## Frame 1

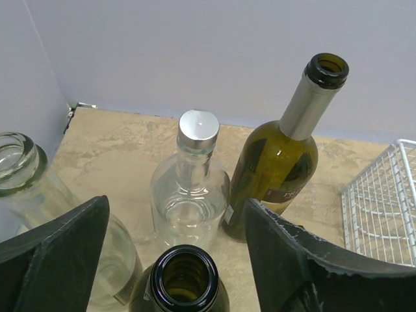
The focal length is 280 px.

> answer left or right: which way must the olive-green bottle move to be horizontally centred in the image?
left
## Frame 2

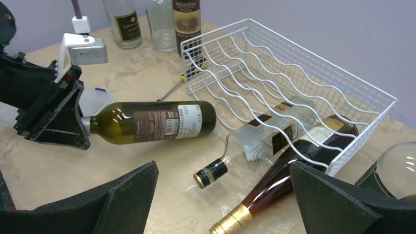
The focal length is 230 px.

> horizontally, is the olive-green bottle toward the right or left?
left
